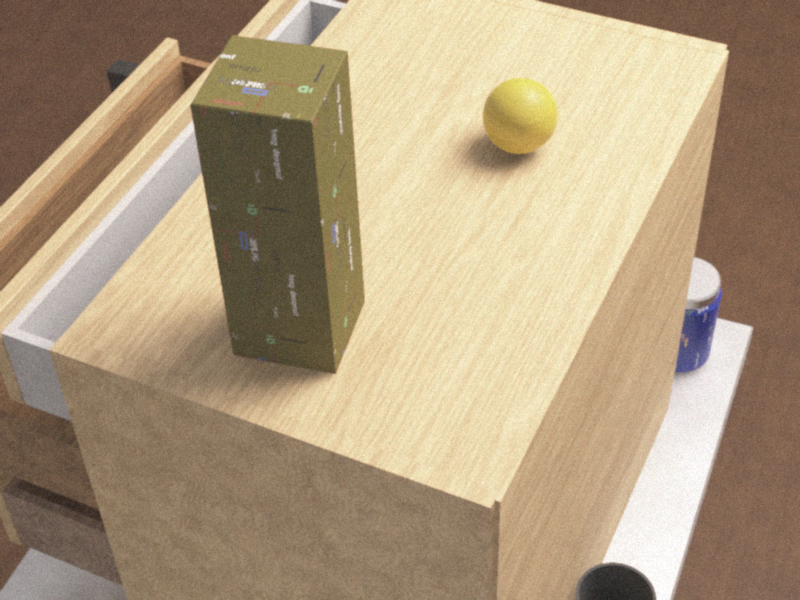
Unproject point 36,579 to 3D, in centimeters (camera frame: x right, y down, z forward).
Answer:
(-35.3, 27.1, 134.4)

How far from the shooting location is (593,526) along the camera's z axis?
1214 millimetres

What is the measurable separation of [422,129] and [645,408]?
0.387 metres

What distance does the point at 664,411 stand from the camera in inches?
56.85

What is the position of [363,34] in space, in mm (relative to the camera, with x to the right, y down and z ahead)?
(-31, -225, 1173)

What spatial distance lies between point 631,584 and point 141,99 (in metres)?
0.654

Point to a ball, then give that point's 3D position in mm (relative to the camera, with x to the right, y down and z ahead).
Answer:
[520, 115], at (88, -135, 1016)

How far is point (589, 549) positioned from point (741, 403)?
1.268m

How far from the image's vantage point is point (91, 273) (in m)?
1.060

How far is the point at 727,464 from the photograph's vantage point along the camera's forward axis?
233.3cm

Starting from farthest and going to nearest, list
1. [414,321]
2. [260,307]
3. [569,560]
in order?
[569,560] > [414,321] > [260,307]

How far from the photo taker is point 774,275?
2.643 metres

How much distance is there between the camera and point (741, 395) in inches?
95.96

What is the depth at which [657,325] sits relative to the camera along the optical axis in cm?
121.9

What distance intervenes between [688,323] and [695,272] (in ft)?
0.179

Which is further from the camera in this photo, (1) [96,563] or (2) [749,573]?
(2) [749,573]

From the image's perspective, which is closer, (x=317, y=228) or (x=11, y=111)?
(x=317, y=228)

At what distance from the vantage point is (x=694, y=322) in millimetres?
1441
